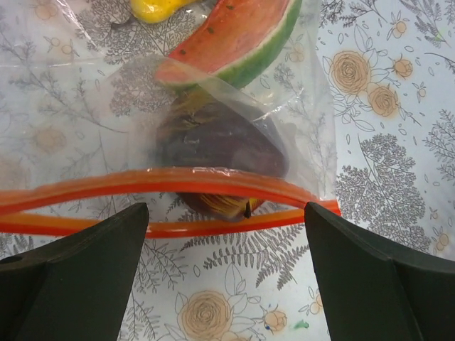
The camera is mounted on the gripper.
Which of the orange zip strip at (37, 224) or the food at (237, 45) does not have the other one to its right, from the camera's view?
the food
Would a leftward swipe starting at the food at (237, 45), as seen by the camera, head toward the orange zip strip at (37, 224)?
yes
